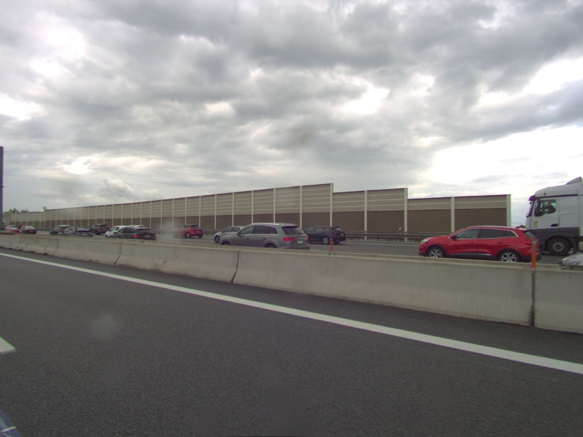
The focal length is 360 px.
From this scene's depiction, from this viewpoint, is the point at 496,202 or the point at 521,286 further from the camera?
the point at 496,202

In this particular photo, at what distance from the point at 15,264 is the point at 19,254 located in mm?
6237

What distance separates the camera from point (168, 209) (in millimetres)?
61392

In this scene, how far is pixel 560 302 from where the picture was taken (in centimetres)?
524

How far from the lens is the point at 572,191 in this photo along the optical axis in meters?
19.1

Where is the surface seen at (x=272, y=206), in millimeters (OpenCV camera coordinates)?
(-2447, -1418, 44621)

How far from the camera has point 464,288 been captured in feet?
19.5

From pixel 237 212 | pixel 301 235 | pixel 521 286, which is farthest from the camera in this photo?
pixel 237 212

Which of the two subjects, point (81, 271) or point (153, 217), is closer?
point (81, 271)

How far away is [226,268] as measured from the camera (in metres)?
9.19

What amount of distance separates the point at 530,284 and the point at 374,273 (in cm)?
236

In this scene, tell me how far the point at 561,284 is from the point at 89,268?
13.0 metres

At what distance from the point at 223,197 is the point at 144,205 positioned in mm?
24539

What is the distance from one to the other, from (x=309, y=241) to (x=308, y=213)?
24920 mm

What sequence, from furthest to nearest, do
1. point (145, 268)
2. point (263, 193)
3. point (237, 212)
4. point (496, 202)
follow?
point (237, 212) → point (263, 193) → point (496, 202) → point (145, 268)

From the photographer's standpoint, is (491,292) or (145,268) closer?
(491,292)

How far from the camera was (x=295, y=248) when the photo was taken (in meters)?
15.6

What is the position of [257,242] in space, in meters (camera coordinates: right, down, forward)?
(-1.61, 1.08, 16.78)

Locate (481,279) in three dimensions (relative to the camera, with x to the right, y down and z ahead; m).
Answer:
(2.93, 0.92, 5.83)

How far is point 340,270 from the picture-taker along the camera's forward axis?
725 centimetres

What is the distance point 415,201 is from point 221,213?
27.5 meters

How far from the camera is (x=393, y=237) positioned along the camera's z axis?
3285 cm

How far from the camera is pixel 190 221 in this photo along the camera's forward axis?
56448mm
